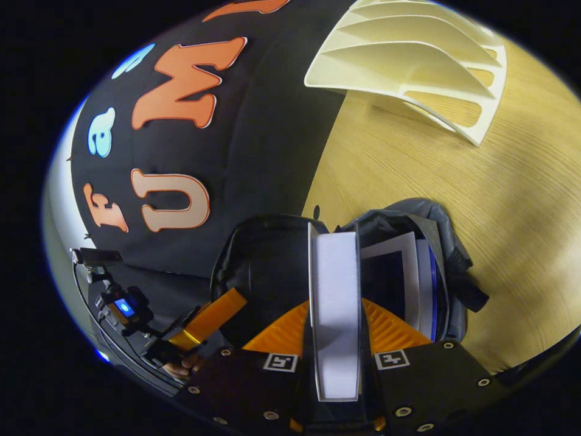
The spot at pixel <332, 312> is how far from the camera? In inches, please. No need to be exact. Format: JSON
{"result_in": 4}

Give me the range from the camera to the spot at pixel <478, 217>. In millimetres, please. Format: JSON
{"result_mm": 139}

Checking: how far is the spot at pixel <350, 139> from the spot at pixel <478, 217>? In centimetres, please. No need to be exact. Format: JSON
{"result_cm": 41}

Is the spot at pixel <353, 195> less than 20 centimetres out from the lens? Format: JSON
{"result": false}

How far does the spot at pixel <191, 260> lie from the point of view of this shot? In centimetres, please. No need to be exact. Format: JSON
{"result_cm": 83}

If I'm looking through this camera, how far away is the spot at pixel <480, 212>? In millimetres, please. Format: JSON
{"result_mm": 136}

